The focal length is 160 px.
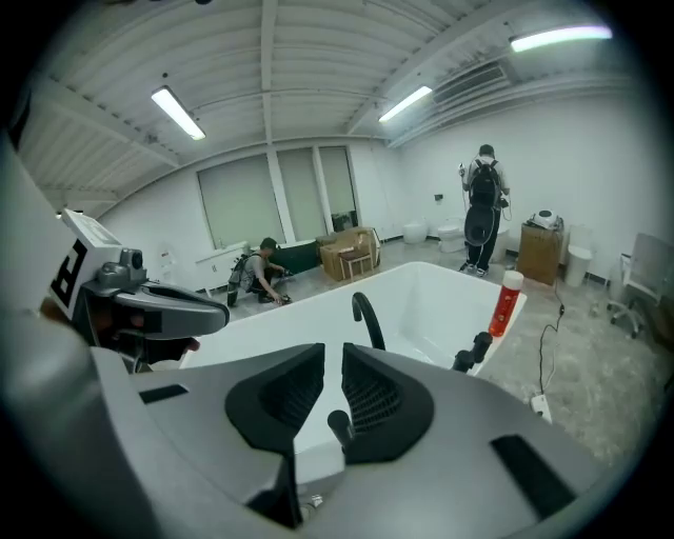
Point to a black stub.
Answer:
(339, 424)

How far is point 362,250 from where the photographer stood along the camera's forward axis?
7.403 feet

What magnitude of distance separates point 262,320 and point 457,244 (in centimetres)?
331.8

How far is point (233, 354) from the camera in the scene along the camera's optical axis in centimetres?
72.8

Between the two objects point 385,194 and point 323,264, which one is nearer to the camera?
point 323,264

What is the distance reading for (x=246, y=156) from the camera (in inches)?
104.58

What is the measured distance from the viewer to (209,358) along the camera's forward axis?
2.216ft

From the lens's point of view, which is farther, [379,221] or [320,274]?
[379,221]

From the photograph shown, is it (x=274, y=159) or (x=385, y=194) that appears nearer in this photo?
(x=274, y=159)

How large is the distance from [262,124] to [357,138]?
2196 mm

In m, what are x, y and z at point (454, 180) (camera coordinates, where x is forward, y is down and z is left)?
(2.573, -1.710, -2.348)

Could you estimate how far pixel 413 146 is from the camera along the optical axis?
3.148 meters

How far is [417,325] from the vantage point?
97.5cm

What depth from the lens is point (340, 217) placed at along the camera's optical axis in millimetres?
3771

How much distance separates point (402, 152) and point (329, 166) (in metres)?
2.042

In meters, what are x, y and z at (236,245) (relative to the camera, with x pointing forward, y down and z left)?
(2.769, -0.370, 1.981)

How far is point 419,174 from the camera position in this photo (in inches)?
130.85

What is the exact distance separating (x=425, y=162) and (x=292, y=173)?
3.063m
